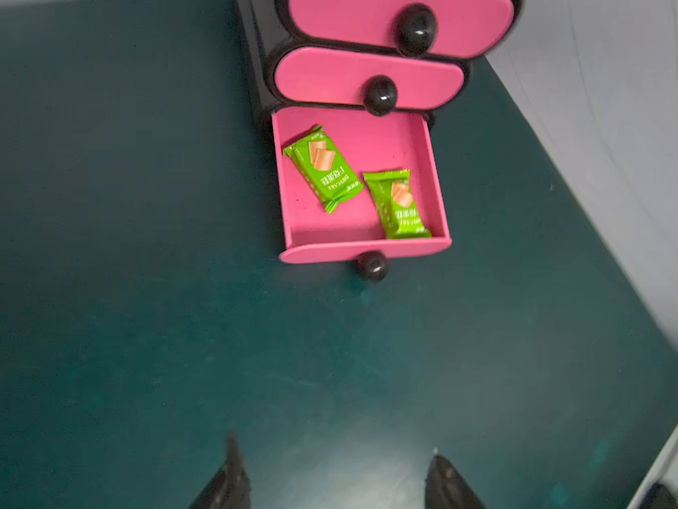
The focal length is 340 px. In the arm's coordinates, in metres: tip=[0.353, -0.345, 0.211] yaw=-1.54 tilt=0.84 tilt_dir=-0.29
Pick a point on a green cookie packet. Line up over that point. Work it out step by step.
Green cookie packet: at (326, 171)
Going straight down, the gripper lands at: (258, 427)
Error right in the picture ≈ 0.046 m
Error up in the picture ≈ 0.217 m
Picture right, in the arm's axes = (cos(yaw), sin(yaw)) = (cos(-1.54), sin(-1.54)) = (0.031, -1.000)
Picture up, in the arm's axes = (-sin(yaw), cos(yaw)) = (1.000, 0.031)
Move = error right × picture right + error up × picture up = 0.046 × (0.031, -1.000) + 0.217 × (1.000, 0.031) = (0.218, -0.039) m
Target = tip + move = (0.353, -0.345) + (0.218, -0.039) = (0.571, -0.384) m
Distance to move = √(0.218² + (-0.039)²) = 0.221 m
Lined up before the move (within 0.02 m)? 0.221 ≥ 0.02, so no
